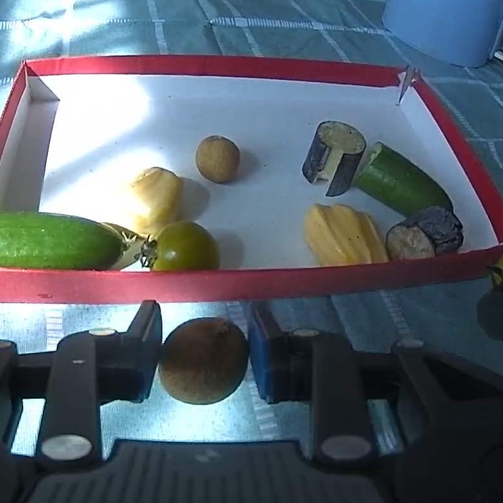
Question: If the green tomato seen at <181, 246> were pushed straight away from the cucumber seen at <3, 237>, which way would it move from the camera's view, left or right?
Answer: right

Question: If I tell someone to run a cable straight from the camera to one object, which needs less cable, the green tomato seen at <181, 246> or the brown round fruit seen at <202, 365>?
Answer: the brown round fruit

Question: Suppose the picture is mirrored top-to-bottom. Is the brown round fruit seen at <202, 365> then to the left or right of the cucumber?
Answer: right

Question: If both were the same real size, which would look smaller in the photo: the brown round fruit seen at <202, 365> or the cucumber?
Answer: the cucumber

